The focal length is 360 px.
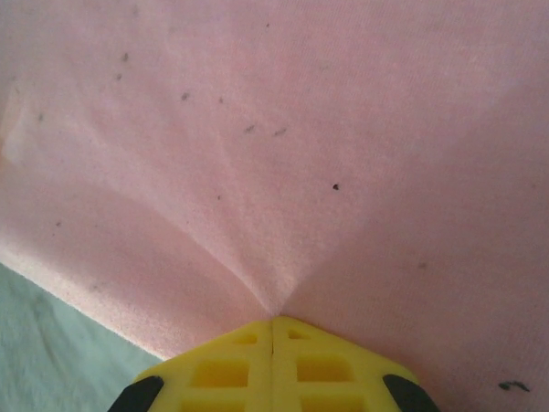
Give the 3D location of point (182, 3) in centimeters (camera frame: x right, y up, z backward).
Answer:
(-2.8, 6.2, -10.7)

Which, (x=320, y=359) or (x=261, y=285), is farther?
(x=261, y=285)

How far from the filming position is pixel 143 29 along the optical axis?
0.115m

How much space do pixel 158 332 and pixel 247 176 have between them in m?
0.057

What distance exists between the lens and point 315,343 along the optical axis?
77 millimetres

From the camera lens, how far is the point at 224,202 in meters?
0.100

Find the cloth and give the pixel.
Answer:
(277, 147)

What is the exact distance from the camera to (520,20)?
70 mm

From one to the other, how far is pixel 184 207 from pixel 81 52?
0.075m

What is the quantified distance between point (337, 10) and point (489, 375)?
0.286ft

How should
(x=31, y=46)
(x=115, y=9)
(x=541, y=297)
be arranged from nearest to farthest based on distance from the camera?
1. (x=541, y=297)
2. (x=115, y=9)
3. (x=31, y=46)

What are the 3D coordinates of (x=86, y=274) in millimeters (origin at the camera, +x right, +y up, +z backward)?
(-67, -25, -126)

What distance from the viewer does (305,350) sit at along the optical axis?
0.074 metres

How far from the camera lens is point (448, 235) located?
7.6 cm

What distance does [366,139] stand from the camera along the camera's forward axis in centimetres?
8.3

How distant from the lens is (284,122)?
92mm

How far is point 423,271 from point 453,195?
0.69 inches

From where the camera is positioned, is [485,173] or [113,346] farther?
[113,346]
